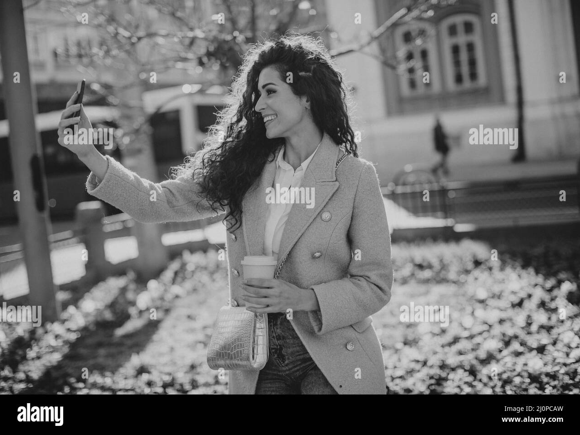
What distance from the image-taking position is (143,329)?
20.6ft

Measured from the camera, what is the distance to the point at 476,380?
4160mm

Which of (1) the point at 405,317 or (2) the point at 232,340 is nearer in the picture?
(2) the point at 232,340

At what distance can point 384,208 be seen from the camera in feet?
7.55

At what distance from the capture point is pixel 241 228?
2393 mm

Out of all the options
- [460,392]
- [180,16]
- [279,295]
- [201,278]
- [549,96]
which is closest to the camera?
[279,295]

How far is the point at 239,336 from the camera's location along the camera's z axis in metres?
2.18

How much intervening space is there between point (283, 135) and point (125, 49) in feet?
12.8

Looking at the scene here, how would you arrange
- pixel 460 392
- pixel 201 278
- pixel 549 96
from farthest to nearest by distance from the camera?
pixel 549 96
pixel 201 278
pixel 460 392

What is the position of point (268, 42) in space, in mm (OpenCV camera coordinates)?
(-94, -753, 2520)

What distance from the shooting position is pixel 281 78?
235cm

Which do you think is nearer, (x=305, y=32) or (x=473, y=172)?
(x=305, y=32)

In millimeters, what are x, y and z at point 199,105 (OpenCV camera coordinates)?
(-2927, -3593, 18876)

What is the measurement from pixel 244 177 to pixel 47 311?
4986mm

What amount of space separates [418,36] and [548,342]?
352 cm

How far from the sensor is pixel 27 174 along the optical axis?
6353 mm

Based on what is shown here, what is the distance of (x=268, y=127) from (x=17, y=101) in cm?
507

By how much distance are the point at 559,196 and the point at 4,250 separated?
8.32 meters

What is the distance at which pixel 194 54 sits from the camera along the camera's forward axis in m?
5.40

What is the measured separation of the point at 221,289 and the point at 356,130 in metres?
5.63

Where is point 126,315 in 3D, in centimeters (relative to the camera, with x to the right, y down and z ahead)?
(-192, 114, 688)

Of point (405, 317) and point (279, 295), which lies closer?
point (279, 295)

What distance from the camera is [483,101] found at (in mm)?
19170
